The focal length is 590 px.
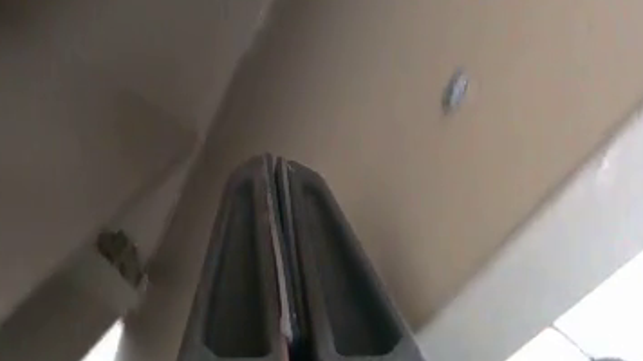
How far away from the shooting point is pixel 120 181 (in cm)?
38.6

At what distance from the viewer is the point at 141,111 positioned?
46.8 centimetres

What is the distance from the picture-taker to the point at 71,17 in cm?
46.4

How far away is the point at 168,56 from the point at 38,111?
0.113 metres

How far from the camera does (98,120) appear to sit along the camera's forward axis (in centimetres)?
42.7

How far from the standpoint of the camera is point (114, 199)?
0.370 m

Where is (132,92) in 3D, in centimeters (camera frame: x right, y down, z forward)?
(-15.8, -7.3, 47.8)

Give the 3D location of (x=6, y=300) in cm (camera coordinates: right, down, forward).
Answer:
(-15.9, 6.1, 27.4)

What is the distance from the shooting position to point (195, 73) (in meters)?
0.466

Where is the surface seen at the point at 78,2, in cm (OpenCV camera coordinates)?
(-19.7, -14.4, 45.8)

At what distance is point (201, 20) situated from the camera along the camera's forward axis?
1.464 ft

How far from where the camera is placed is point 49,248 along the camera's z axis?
313 mm

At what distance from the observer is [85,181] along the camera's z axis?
0.369 m
